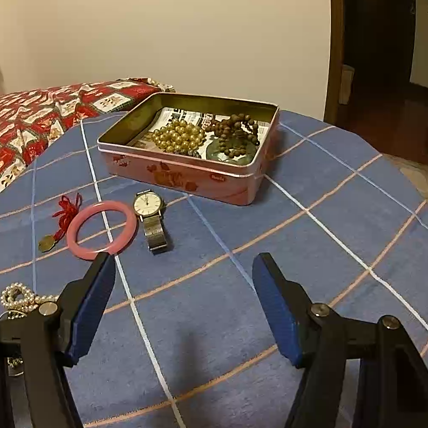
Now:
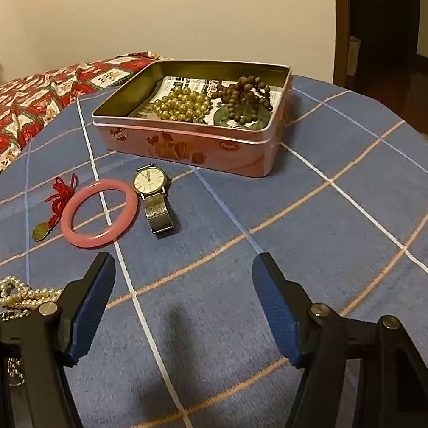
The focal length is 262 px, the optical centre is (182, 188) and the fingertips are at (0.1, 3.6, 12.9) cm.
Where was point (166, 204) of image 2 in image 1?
[162, 226]
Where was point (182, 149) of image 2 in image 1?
[177, 178]
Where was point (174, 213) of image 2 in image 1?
[168, 234]
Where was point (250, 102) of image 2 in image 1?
[239, 137]
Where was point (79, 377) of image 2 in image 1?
[78, 373]
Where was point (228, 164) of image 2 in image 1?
[217, 193]
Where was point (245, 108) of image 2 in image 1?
[235, 142]
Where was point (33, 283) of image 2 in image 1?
[39, 290]
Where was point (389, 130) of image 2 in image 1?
[365, 164]
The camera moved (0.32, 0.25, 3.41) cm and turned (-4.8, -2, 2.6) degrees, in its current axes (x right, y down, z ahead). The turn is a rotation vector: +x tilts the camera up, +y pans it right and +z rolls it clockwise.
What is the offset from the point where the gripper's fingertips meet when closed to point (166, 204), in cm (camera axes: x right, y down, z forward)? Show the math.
In image 1: (162, 226)
Lens distortion: small
Without the rotation = (162, 226) rotated by (4.8, 2, -2.6) degrees = (173, 204)
Shift in x = 173 - 166 = 7 px, too small to triangulate
Depth by eye ~ 22.3 cm
Right of the camera = (x - centre x) * depth / focal length = (166 - 182) * 22.3 / 262 = -1.4 cm
Down from the camera = (y - centre y) * depth / focal length = (204 - 188) * 22.3 / 262 = 1.4 cm
From the fingertips = (right, down, depth) - fingertips = (-1.4, 1.4, 22.3) - (0.1, 3.6, 12.9) = (-1.5, -2.2, 9.4) cm
Would the fingertips close on that exact spot? no
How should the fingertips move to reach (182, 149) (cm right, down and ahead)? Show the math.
In image 1: (177, 178)
Lens distortion: small
Without the rotation = (177, 178) rotated by (4.8, 2, -2.6) degrees = (185, 156)
Shift in y = 156 - 149 = 7 px, too small to triangulate
Depth by eye ~ 24.2 cm
Right of the camera = (x - centre x) * depth / focal length = (182 - 182) * 24.2 / 262 = 0.0 cm
Down from the camera = (y - centre y) * depth / focal length = (149 - 188) * 24.2 / 262 = -3.6 cm
From the fingertips = (right, down, depth) - fingertips = (0.0, -3.6, 24.2) - (0.1, 3.6, 12.9) = (-0.1, -7.2, 11.3) cm
Would the fingertips close on that exact spot? no
